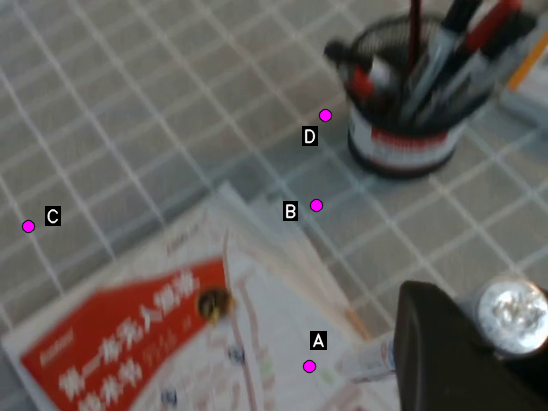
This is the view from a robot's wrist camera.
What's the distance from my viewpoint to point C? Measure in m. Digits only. 0.425
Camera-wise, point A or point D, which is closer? point A
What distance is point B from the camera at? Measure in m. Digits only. 0.396
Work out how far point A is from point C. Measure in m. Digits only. 0.256
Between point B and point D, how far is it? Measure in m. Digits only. 0.079
